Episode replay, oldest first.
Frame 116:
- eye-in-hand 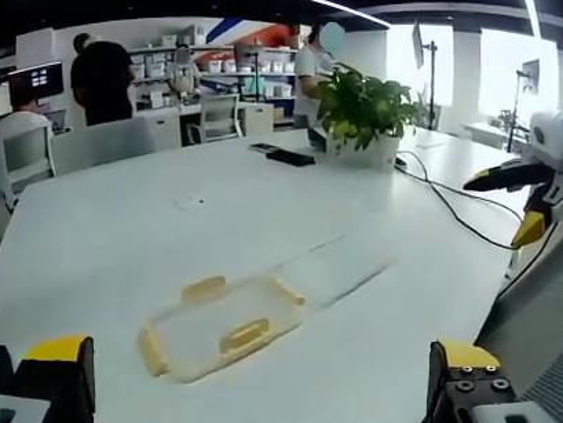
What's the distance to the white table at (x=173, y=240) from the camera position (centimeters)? 49.6
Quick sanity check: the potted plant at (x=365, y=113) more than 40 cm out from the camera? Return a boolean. True
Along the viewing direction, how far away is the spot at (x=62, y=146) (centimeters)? 90.2
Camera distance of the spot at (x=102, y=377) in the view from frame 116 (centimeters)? 23.1
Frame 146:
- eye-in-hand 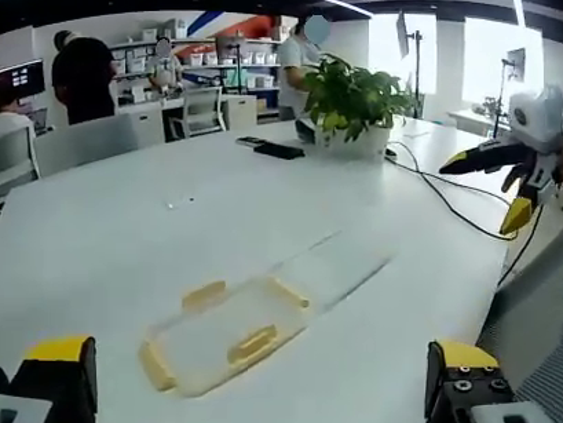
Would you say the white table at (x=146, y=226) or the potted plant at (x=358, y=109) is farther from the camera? potted plant
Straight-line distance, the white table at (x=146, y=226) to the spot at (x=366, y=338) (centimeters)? 43.4
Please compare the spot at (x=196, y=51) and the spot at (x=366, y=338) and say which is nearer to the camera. spot at (x=366, y=338)
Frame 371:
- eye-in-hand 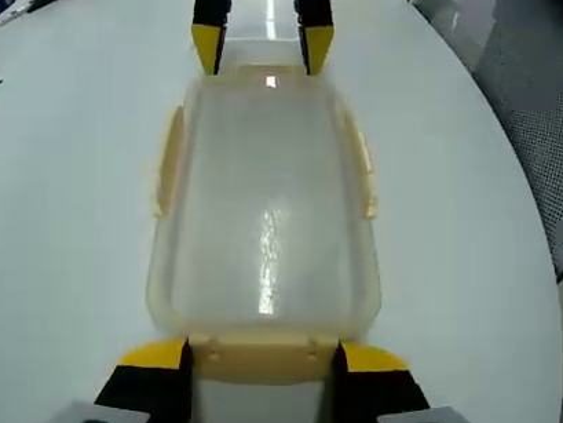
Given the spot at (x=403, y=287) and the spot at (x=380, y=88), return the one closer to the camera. spot at (x=403, y=287)
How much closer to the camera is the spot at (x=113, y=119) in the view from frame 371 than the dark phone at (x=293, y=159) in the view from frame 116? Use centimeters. 76.0
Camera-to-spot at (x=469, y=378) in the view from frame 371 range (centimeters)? 11.7
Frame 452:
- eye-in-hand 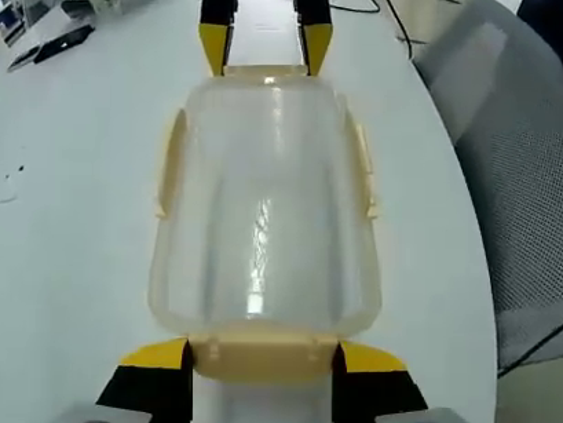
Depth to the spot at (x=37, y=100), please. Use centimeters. 37.6
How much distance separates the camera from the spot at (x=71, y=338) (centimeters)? 20.4
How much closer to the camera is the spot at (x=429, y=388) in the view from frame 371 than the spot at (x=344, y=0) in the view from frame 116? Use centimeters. 466.8
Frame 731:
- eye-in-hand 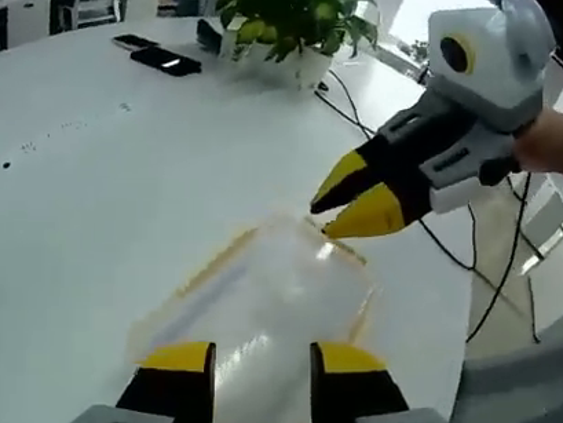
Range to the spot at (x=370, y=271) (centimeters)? 32.9
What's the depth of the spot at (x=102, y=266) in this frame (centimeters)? 22.1
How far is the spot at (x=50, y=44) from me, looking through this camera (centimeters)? 49.7
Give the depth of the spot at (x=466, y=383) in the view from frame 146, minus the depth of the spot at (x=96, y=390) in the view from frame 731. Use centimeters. -8.2
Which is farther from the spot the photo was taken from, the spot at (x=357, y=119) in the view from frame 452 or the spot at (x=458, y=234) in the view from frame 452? spot at (x=357, y=119) in the view from frame 452
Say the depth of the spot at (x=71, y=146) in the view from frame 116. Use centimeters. 92.8
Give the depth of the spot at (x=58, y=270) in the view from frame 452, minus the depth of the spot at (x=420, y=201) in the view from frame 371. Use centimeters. 6.8
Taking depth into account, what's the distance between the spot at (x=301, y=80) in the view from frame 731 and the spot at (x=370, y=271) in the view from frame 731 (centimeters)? 46.7
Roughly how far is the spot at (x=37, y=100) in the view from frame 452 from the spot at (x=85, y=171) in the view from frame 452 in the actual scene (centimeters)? 29.1
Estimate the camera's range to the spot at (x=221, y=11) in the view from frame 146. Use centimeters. 539.3
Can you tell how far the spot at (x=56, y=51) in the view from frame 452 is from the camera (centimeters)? 45.6
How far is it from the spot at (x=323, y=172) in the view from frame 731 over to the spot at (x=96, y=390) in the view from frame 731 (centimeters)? 39.8
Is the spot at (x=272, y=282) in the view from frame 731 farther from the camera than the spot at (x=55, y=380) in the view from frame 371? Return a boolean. True
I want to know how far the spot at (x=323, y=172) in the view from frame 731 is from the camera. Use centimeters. 43.9
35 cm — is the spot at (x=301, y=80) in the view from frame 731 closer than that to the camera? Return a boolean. False
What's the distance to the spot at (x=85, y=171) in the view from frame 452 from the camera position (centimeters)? 29.0
